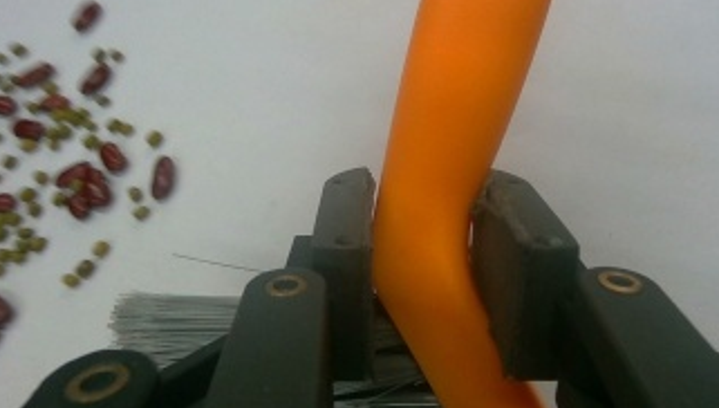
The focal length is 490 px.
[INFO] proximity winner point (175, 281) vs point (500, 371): Point (500, 371).
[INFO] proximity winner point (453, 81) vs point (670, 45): Point (453, 81).
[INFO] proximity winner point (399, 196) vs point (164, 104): Point (399, 196).
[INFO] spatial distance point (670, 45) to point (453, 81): 5.1 inches.
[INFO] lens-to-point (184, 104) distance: 7.5 inches.
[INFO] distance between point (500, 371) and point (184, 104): 6.0 inches.
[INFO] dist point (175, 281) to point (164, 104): 2.9 inches.
